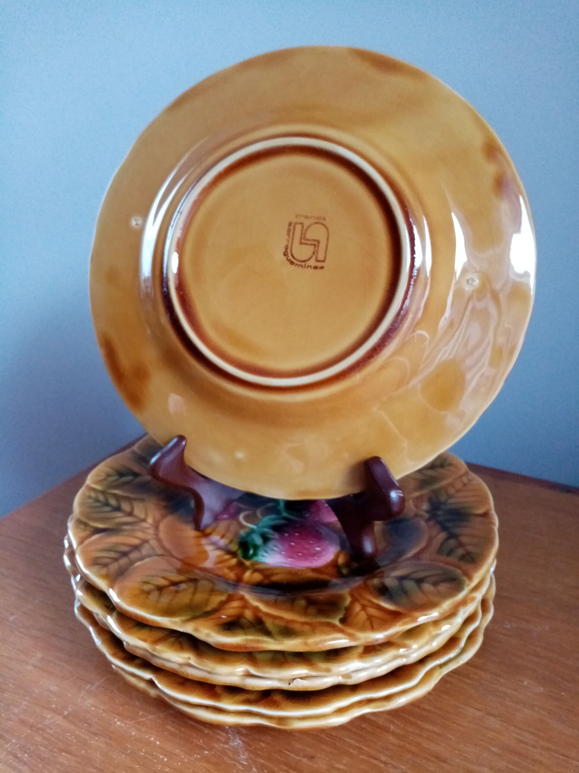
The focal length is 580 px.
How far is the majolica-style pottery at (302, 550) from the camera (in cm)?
28.6
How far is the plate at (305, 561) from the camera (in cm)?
28.6
